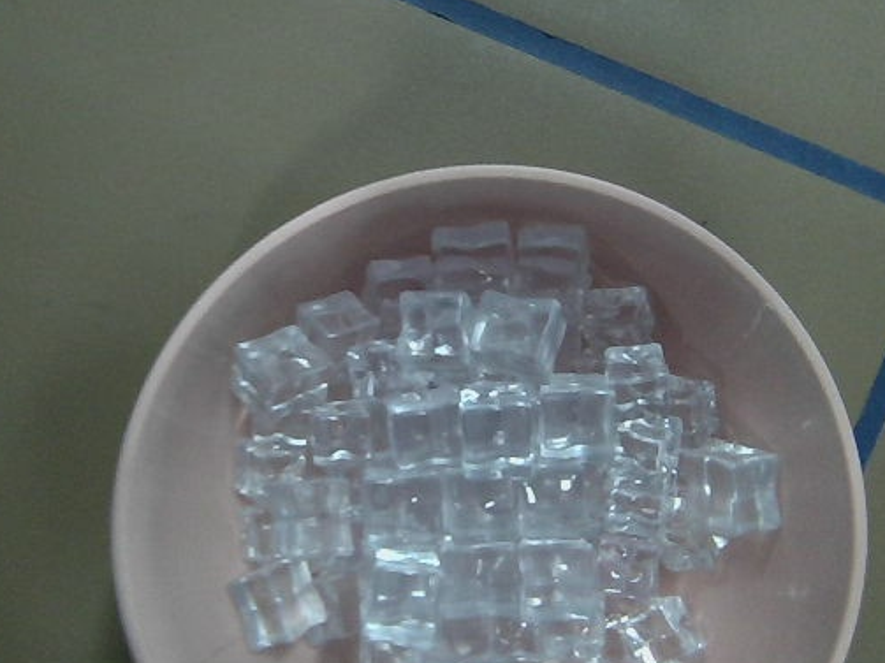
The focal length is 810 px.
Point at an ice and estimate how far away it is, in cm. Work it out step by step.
Location: (278, 602)
Endpoints: (260, 568), (293, 640)
Apparent size = sqrt((293 - 260)**2 + (640 - 568)**2) = 79 px
True size ~ 2.6 cm
Distance from the camera = focal length * true size / apparent size = 810 * 2.6 / 79 = 26.7 cm
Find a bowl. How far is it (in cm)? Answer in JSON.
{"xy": [775, 611], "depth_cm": 24.1}
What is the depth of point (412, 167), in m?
0.31
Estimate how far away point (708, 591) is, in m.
0.27
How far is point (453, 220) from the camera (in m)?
0.25
